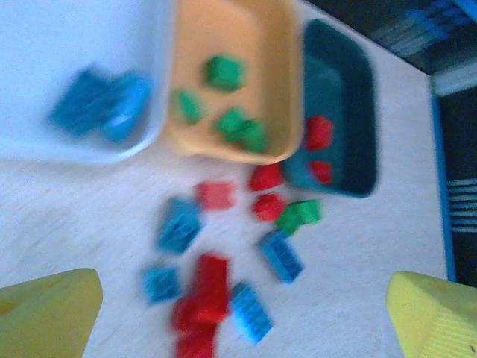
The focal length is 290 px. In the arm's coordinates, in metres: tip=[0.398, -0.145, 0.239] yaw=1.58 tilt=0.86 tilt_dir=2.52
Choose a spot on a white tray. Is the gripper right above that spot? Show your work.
White tray: at (50, 39)
Where the gripper would land: (110, 248)
Gap right in the picture ≈ -0.070 m
Gap up in the picture ≈ 0.195 m
Picture right, in the arm's axes = (cos(yaw), sin(yaw)) = (cos(1.58), sin(1.58)) = (-0.009, 1.000)
Picture up, in the arm's axes = (-sin(yaw), cos(yaw)) = (-1.000, -0.009)
Move = gap right × picture right + gap up × picture up = -0.070 × (-0.009, 1.000) + 0.195 × (-1.000, -0.009) = (-0.194, -0.072) m
Target = tip + move = (0.398, -0.145) + (-0.194, -0.072) = (0.204, -0.217) m
Distance to move = √((-0.194)² + (-0.072)²) = 0.207 m
Lined up (within 0.02 m)? 0.207 ≥ 0.02, so no
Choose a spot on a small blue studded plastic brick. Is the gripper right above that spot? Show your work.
Small blue studded plastic brick: at (252, 318)
Where the gripper would land: (110, 248)
Gap right in the picture ≈ 0.155 m
Gap up in the picture ≈ -0.080 m
Picture right, in the arm's axes = (cos(yaw), sin(yaw)) = (cos(1.58), sin(1.58)) = (-0.009, 1.000)
Picture up, in the arm's axes = (-sin(yaw), cos(yaw)) = (-1.000, -0.009)
Move = gap right × picture right + gap up × picture up = 0.155 × (-0.009, 1.000) + (-0.080) × (-1.000, -0.009) = (0.079, 0.156) m
Target = tip + move = (0.398, -0.145) + (0.079, 0.156) = (0.477, 0.011) m
Distance to move = √(0.079² + 0.156²) = 0.175 m
Lined up (within 0.02 m)? 0.175 ≥ 0.02, so no
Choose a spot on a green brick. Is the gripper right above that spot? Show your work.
Green brick: at (226, 74)
Where the gripper would land: (110, 248)
Gap right in the picture ≈ 0.102 m
Gap up in the picture ≈ 0.196 m
Picture right, in the arm's axes = (cos(yaw), sin(yaw)) = (cos(1.58), sin(1.58)) = (-0.009, 1.000)
Picture up, in the arm's axes = (-sin(yaw), cos(yaw)) = (-1.000, -0.009)
Move = gap right × picture right + gap up × picture up = 0.102 × (-0.009, 1.000) + 0.196 × (-1.000, -0.009) = (-0.197, 0.100) m
Target = tip + move = (0.398, -0.145) + (-0.197, 0.100) = (0.201, -0.045) m
Distance to move = √((-0.197)² + 0.100²) = 0.221 m
Lined up (within 0.02 m)? 0.221 ≥ 0.02, so no
